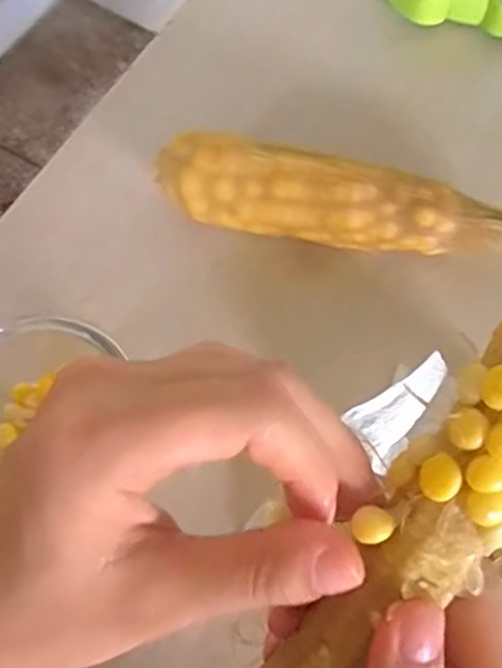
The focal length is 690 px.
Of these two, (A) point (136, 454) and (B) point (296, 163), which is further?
(B) point (296, 163)

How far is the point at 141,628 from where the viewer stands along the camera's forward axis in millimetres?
165

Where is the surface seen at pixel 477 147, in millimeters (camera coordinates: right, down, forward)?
(126, -103, 375)

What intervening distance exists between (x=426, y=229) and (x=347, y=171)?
1.86 inches

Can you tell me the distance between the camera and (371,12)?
0.419m

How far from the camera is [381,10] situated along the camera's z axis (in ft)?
1.371

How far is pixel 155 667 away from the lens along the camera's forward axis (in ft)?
0.961

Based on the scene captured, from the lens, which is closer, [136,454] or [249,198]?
[136,454]

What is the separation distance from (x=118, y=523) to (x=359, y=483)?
0.204 feet

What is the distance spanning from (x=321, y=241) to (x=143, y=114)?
129mm

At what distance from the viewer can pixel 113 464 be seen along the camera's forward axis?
15.2cm

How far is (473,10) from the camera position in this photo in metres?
0.396

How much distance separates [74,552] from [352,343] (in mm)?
206

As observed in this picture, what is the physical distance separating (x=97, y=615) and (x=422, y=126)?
31.6cm

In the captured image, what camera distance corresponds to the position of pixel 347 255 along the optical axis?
35.8 centimetres

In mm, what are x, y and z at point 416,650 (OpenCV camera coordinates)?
(42, 79, 168)

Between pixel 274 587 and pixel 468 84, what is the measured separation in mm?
336

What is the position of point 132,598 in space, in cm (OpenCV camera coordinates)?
(-2.7, 6.1, 16.1)

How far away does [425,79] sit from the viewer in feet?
1.305

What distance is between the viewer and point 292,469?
0.534 feet

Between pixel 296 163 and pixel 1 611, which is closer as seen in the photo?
pixel 1 611
